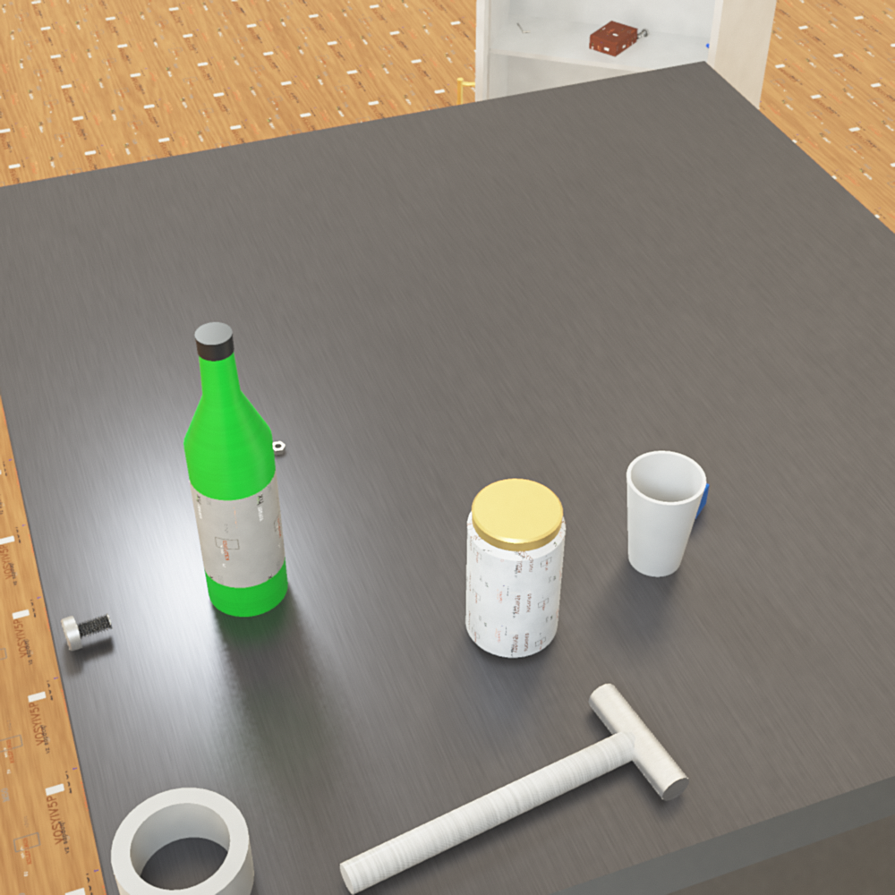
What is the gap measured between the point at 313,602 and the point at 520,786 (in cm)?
28.9

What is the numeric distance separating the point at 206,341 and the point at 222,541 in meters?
0.205

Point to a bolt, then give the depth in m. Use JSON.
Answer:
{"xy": [83, 629], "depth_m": 1.267}

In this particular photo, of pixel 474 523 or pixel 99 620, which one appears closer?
pixel 474 523

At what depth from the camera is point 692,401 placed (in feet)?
5.047

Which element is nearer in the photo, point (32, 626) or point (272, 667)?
point (272, 667)

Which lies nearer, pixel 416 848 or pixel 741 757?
pixel 416 848

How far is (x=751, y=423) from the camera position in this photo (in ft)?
4.956

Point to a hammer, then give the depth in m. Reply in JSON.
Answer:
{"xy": [528, 793], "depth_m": 1.134}

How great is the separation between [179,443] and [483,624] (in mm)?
427

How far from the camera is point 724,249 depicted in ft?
5.773

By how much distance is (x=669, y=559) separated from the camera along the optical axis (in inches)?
52.22

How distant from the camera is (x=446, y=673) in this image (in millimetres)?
1255

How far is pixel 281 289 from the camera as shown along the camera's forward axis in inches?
66.64

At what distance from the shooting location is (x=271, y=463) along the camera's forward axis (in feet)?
3.984

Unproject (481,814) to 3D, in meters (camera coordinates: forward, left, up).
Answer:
(1.119, -0.027, -0.292)

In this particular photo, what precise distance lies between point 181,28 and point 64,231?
8.820ft

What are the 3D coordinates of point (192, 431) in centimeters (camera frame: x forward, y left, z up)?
(118.5, 21.5, 1.3)

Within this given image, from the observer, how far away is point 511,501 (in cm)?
120.2
